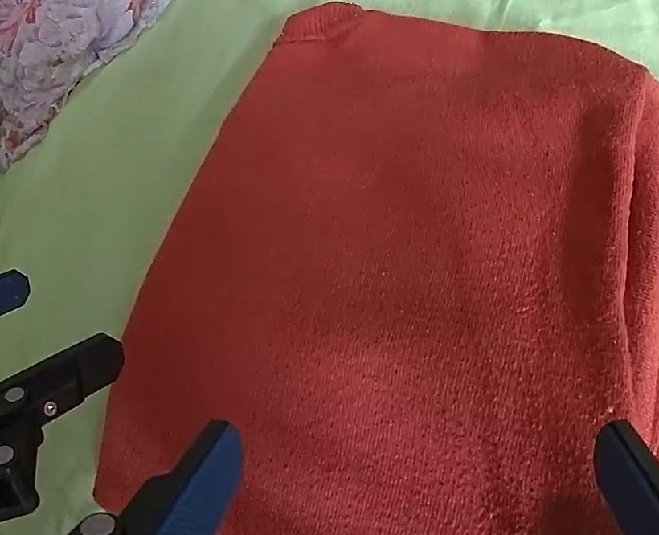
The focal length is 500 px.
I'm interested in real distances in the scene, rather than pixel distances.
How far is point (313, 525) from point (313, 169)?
15.1 centimetres

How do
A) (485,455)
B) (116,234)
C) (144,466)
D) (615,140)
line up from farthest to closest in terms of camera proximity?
(116,234), (144,466), (615,140), (485,455)

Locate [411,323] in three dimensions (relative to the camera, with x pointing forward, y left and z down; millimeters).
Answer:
(178, -30, 20)

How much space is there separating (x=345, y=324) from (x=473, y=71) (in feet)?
0.446

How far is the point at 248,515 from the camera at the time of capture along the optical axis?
16.7 centimetres

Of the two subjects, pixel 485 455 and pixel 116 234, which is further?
pixel 116 234

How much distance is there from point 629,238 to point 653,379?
5.2 centimetres

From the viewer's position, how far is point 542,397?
145mm

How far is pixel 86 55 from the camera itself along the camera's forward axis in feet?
1.779

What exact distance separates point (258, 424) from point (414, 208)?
0.105 meters

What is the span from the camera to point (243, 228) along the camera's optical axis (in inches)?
9.08

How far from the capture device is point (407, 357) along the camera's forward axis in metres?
0.173

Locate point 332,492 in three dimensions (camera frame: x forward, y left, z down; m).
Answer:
(0.162, 0.001, 0.078)

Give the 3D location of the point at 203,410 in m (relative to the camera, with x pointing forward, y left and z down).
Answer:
(0.200, 0.054, 0.058)

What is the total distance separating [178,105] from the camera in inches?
15.88

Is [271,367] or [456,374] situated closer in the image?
[456,374]

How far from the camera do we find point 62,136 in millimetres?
491

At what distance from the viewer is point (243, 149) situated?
0.828 feet

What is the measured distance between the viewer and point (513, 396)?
0.149 metres

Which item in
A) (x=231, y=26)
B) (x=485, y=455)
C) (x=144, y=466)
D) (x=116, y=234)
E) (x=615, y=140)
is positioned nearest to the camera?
(x=485, y=455)

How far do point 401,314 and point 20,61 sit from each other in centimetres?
59.5

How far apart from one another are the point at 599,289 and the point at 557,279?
0.053ft

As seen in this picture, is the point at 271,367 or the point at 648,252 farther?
the point at 271,367
